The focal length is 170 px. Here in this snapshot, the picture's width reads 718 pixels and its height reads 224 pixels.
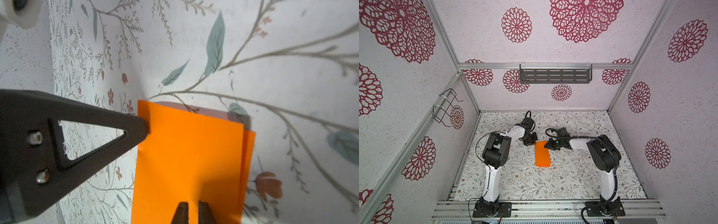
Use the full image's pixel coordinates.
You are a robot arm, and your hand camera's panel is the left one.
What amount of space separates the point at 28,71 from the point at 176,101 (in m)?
0.58

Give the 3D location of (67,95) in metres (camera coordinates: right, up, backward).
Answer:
(-0.222, 0.030, -0.357)

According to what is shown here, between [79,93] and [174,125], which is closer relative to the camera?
[174,125]

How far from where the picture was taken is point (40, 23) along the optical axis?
499mm

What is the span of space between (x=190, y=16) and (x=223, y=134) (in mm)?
66

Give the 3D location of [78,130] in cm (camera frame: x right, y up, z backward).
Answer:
(-17.7, -3.1, -31.2)

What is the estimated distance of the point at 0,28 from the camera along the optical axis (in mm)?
112

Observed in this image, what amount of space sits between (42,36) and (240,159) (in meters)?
0.63

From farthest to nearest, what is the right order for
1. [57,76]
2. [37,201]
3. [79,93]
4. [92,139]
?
[57,76] > [79,93] > [92,139] > [37,201]

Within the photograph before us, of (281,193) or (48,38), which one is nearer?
(281,193)

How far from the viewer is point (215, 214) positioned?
87 mm

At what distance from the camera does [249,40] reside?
0.07 meters

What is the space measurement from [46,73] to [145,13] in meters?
0.54

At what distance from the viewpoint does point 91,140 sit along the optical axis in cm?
25.5

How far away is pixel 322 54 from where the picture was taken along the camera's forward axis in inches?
2.04

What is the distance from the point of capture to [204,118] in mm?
89

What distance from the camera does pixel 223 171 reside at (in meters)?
0.08
